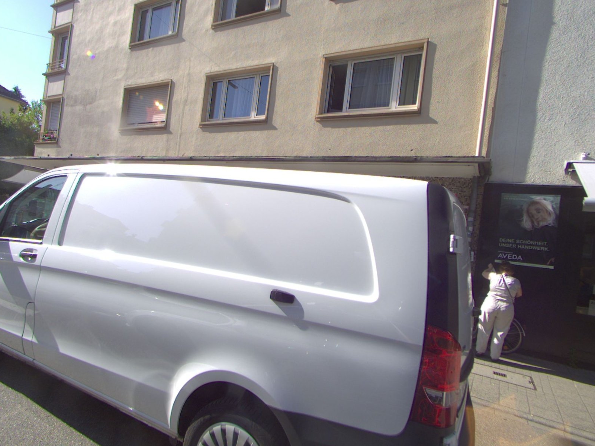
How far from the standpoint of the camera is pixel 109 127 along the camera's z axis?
490 inches

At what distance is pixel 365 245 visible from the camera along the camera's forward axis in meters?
1.73

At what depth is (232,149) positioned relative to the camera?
9776 millimetres

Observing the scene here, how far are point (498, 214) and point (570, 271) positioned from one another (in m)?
1.37

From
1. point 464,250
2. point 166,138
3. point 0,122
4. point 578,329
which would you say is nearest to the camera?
point 464,250

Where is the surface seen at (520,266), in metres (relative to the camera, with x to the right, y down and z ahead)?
(3.77, 0.72, 6.46)

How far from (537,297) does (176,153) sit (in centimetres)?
940

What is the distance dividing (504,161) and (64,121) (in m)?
14.8

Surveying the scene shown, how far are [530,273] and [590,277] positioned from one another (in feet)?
15.5

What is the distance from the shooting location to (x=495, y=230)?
675 centimetres

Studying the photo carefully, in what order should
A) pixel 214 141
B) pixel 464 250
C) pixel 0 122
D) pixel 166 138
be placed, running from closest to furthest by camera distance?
pixel 464 250, pixel 214 141, pixel 166 138, pixel 0 122

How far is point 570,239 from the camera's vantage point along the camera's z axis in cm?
622

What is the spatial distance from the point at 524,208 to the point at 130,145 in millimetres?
10991

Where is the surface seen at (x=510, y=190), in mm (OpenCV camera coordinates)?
(3703, -543, 6672)

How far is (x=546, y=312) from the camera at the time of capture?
6.28 meters

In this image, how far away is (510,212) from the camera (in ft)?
21.9

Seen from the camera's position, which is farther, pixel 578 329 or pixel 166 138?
pixel 166 138

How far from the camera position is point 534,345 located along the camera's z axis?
20.7 ft

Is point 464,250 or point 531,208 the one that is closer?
point 464,250

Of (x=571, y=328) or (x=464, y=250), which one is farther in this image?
(x=571, y=328)

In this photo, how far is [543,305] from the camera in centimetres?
633

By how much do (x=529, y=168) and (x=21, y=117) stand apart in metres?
42.6

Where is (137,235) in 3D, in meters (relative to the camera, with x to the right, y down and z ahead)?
(-1.03, 0.08, 2.31)
